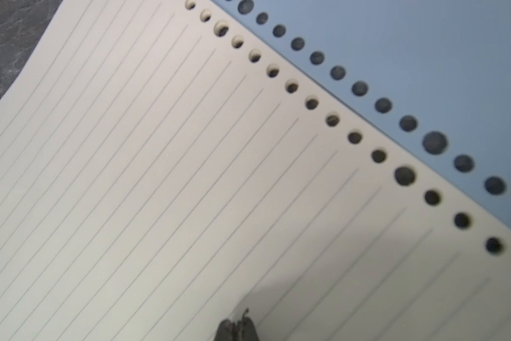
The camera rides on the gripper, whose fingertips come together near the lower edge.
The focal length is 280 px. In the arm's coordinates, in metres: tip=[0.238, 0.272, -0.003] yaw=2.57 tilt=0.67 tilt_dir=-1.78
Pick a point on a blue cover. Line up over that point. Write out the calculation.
Blue cover: pixel (486, 23)
Where the gripper would land: (238, 333)
Offset right in the picture ≈ 0.077 m
Offset up in the picture ≈ 0.090 m
Picture right, in the arm's axes = (cos(yaw), sin(yaw)) = (cos(2.57), sin(2.57)) = (-0.841, 0.541)
Picture up, in the arm's axes = (-sin(yaw), cos(yaw)) = (-0.541, -0.841)
Move = offset right × picture right + offset up × picture up = 0.077 × (-0.841, 0.541) + 0.090 × (-0.541, -0.841) = (-0.113, -0.034) m
Target = tip + move = (0.238, 0.272) + (-0.113, -0.034) = (0.125, 0.238) m
Length of the move = √((-0.113)² + (-0.034)²) = 0.118 m
Lined up before moving (within 0.02 m)? 0.118 ≥ 0.02, so no
